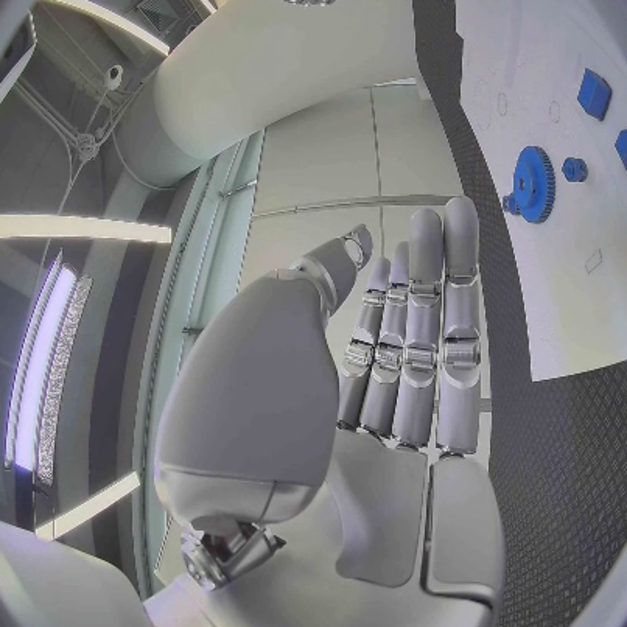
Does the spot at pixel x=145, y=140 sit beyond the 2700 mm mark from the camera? No.
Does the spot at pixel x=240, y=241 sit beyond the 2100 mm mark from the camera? No.
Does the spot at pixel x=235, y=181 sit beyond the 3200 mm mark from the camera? No.
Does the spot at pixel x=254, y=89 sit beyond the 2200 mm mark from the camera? No.
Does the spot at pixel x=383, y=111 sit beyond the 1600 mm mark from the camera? No.
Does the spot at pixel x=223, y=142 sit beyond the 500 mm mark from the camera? Yes.
